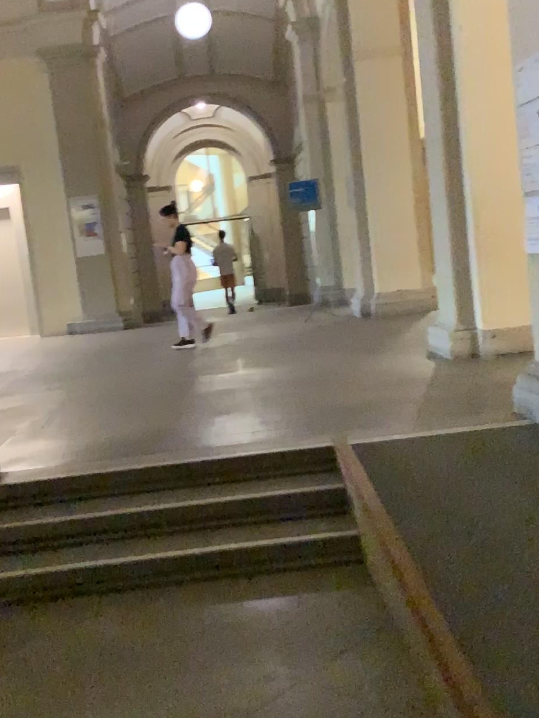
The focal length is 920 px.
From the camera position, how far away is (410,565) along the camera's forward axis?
3.21 meters

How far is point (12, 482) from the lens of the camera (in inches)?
188

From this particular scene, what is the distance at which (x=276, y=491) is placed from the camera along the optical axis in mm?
4538

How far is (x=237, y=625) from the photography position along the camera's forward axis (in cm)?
359

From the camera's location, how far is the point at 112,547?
14.3ft

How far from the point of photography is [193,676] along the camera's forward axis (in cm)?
320

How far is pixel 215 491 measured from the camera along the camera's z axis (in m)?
4.66

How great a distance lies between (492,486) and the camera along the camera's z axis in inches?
155

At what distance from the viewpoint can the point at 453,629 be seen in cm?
285
